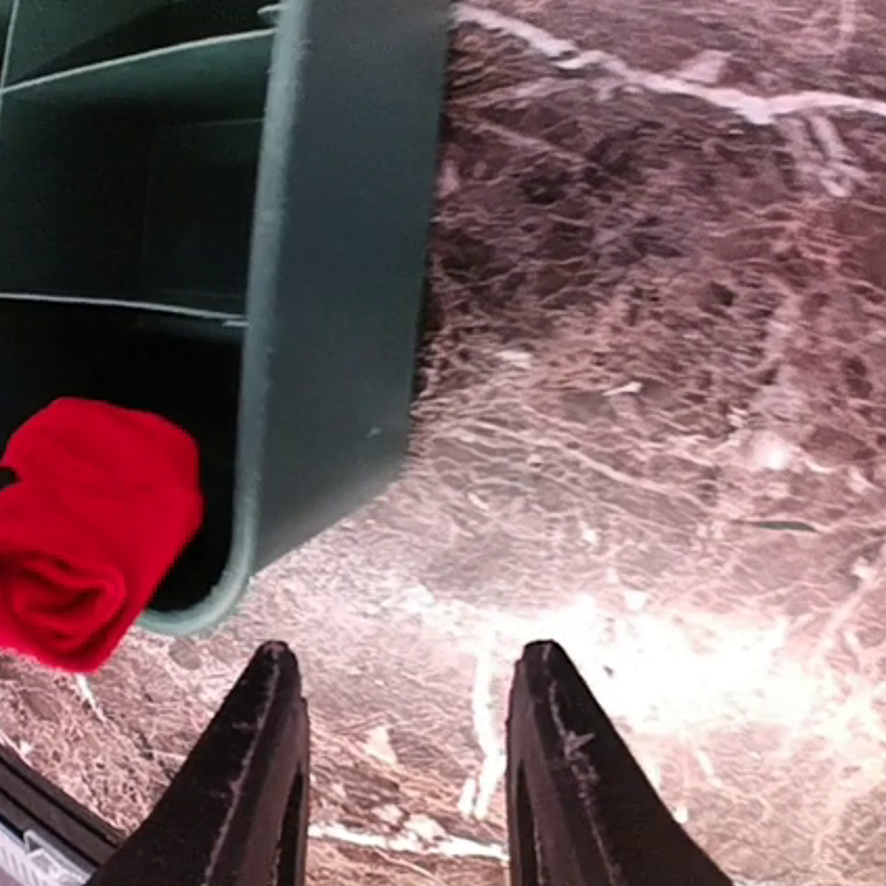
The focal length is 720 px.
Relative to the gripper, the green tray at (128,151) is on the left.
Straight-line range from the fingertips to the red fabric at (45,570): 69 mm.
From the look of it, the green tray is 213 mm from the camera.
